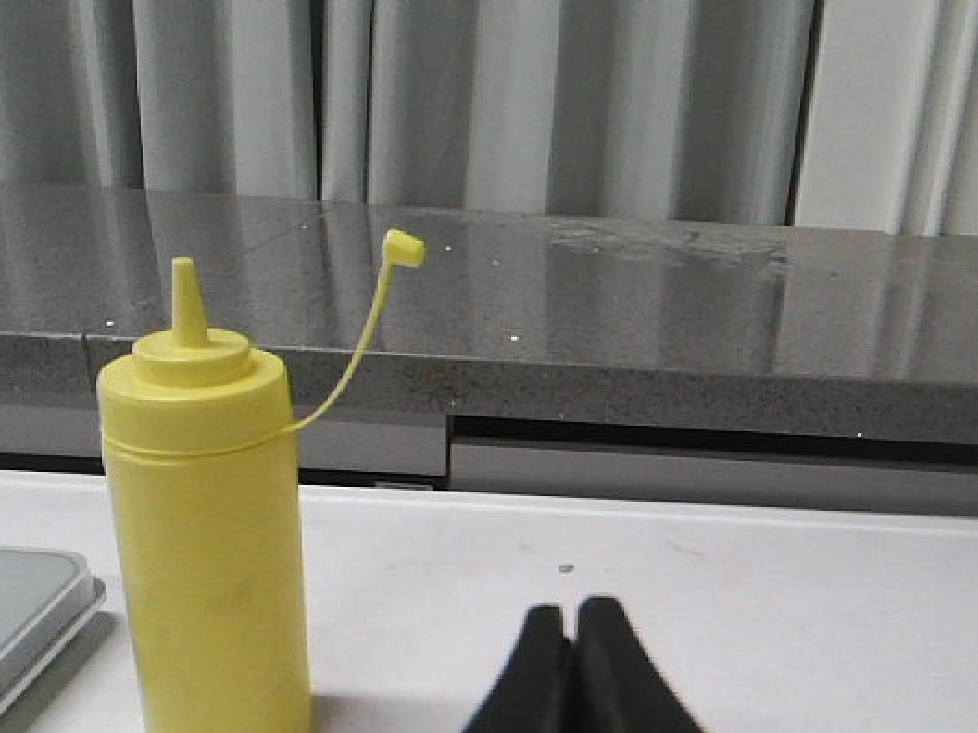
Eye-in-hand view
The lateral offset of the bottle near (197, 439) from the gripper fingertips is 4.9 inches left.
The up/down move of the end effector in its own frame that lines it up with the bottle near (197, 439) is 1.5 inches down.
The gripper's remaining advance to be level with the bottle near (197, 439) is 7.0 inches.
